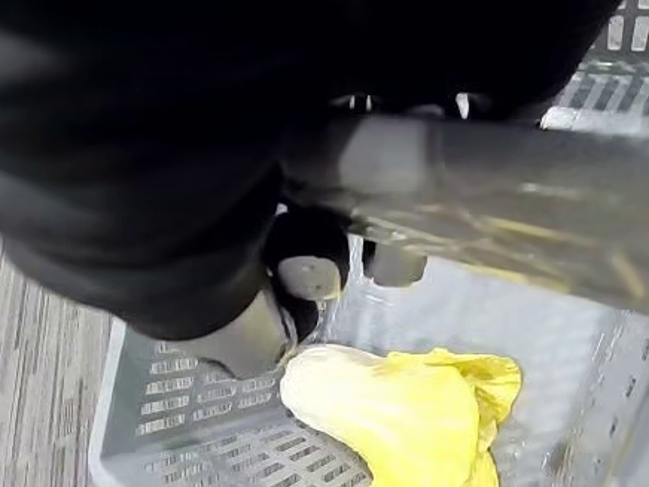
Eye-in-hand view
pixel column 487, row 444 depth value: 30.3 centimeters
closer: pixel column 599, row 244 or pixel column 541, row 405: Pixel column 599, row 244
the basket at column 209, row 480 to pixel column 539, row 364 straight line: 23.8 centimeters
